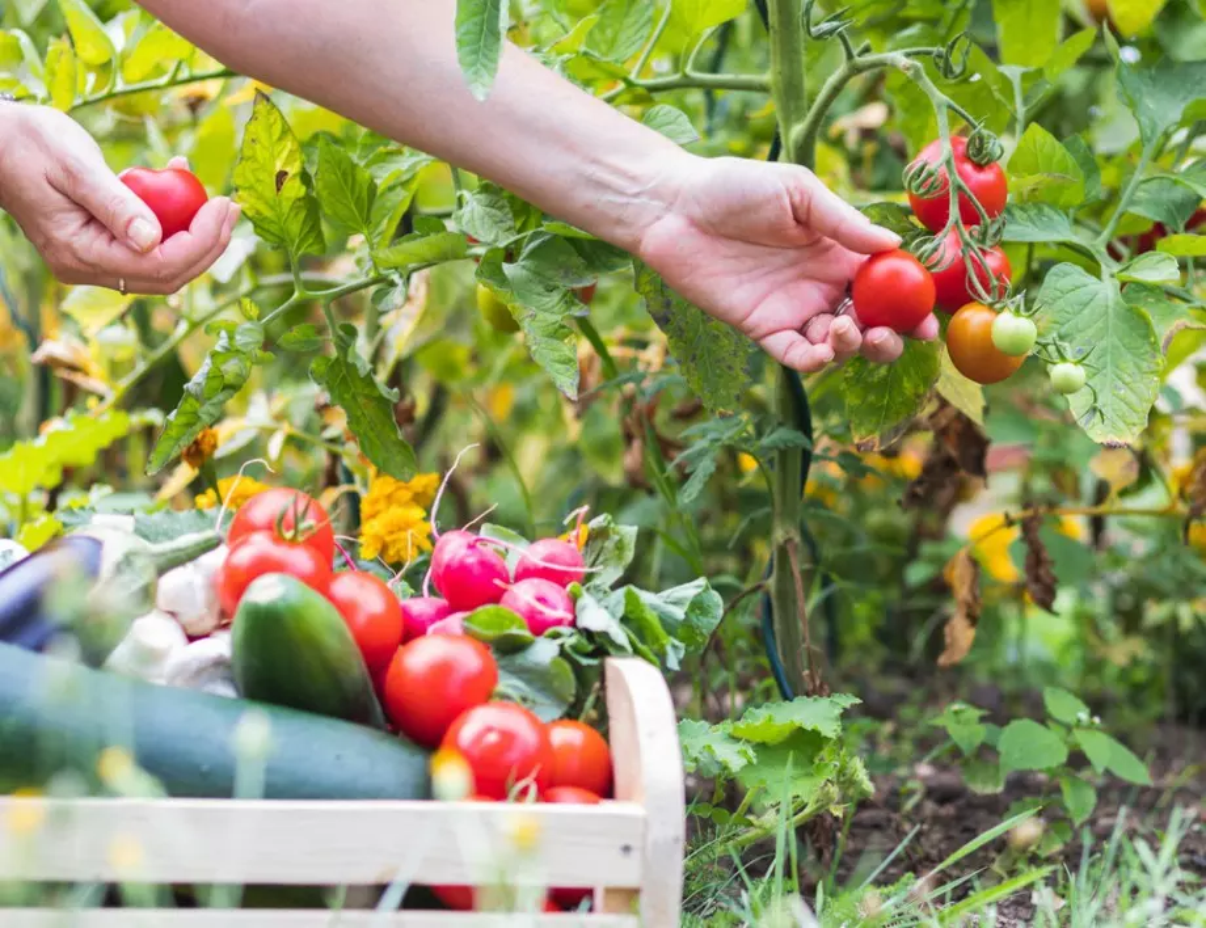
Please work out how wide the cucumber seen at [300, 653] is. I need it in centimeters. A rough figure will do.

Something like 5 centimeters.

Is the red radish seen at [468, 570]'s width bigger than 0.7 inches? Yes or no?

Yes.

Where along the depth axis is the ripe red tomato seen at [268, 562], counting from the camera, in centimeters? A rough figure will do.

About 90 centimeters.

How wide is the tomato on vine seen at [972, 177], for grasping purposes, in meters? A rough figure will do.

Around 0.05 meters, I'd say.

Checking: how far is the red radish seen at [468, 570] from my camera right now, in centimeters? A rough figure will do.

It's about 98 centimeters away.

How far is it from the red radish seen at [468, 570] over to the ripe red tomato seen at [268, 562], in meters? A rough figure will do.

0.11 meters or so.

